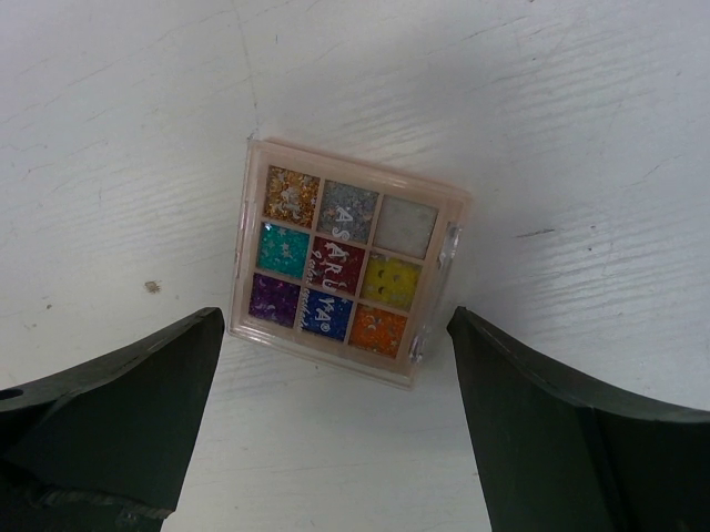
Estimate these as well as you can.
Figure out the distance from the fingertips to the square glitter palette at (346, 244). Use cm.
2.7 cm
